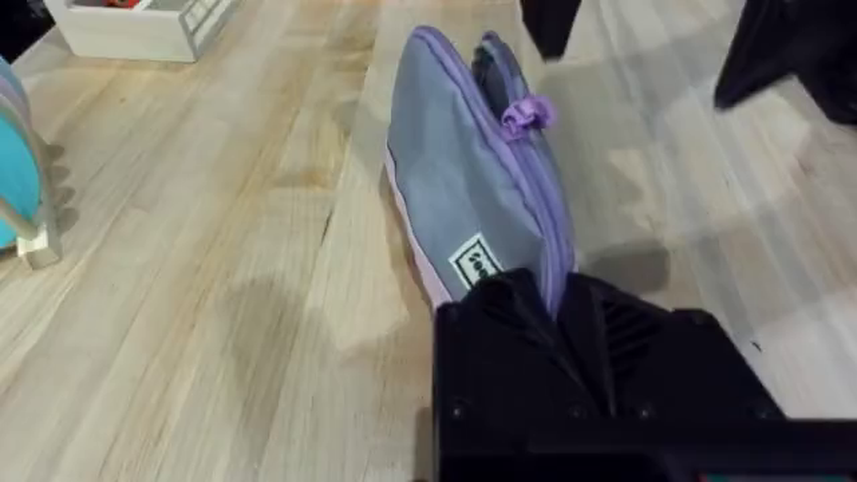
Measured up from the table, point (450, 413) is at 0.15 meters.
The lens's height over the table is 0.24 meters.
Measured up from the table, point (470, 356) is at 0.14 meters.
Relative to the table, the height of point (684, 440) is 0.16 meters.
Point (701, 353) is 0.15 meters above the table.
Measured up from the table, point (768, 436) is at 0.16 meters.
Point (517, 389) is 0.15 meters above the table.
